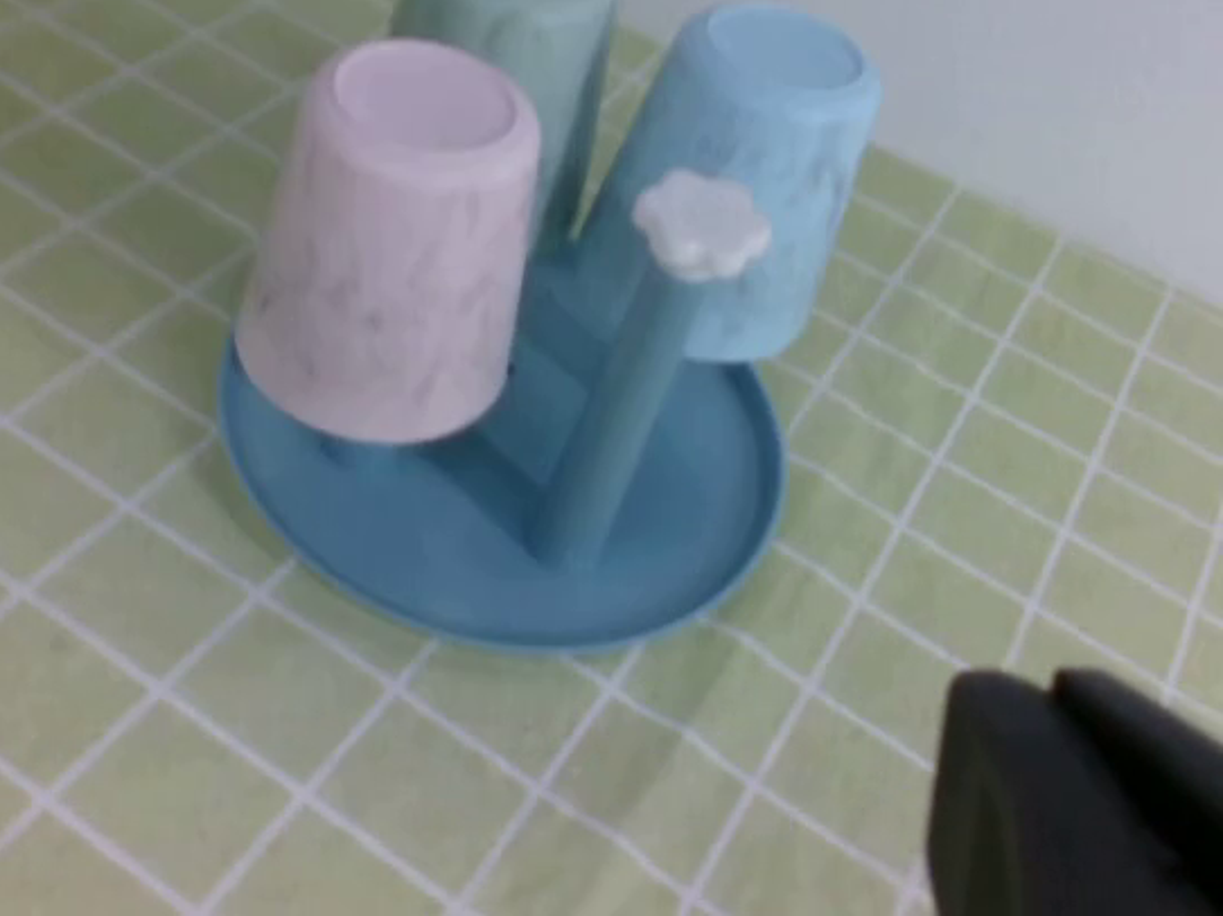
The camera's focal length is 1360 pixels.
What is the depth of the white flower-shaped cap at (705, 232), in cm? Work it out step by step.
Actual size ≈ 3.1 cm
Edge pixels: (666, 174), (736, 276)
Size in the image = √((736 − 666)² + (276 − 174)²) = 124 px
Depth = focal length × actual size ÷ size in the image = 1360 × 3.1 ÷ 124 = 34.0 cm
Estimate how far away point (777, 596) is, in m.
0.43
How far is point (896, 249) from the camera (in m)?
0.57
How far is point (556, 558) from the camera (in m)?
0.41
